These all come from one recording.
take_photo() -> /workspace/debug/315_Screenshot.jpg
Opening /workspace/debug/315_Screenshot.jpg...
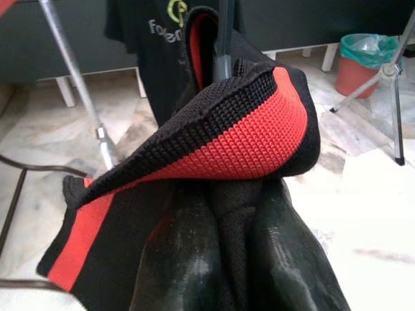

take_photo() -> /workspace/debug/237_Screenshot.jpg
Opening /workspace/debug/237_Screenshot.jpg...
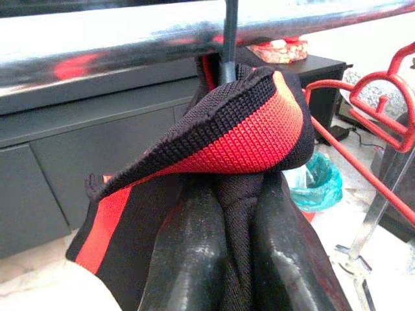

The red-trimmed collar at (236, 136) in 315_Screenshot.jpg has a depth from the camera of 6.1 cm.
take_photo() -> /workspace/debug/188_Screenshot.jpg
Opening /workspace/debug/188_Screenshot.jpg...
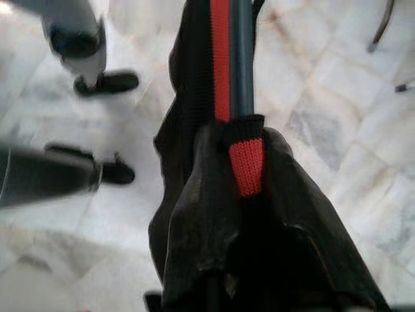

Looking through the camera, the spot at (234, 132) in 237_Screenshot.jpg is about 6.2 cm away.
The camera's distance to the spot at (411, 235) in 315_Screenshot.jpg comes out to 85.0 cm.
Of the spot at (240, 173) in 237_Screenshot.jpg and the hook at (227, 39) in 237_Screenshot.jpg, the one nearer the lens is the spot at (240, 173) in 237_Screenshot.jpg.
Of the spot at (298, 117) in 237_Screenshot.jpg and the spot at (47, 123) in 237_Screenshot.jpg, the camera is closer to the spot at (298, 117) in 237_Screenshot.jpg.
